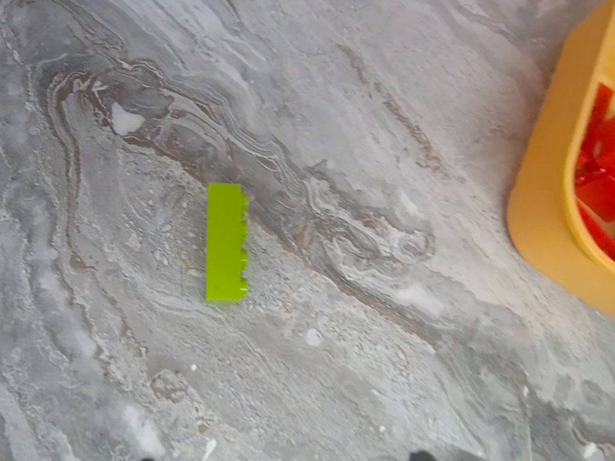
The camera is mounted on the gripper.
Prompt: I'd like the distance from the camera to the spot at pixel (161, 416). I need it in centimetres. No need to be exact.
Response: Around 22 centimetres.

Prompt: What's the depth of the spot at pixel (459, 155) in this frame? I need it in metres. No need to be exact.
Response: Around 0.31 metres.

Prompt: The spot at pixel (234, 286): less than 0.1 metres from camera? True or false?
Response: False.

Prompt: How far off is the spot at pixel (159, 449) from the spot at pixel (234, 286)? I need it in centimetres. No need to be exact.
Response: Around 10 centimetres.

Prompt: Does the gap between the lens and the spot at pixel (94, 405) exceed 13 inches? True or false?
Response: False.

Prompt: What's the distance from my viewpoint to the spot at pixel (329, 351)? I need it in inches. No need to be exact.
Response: Around 10 inches.

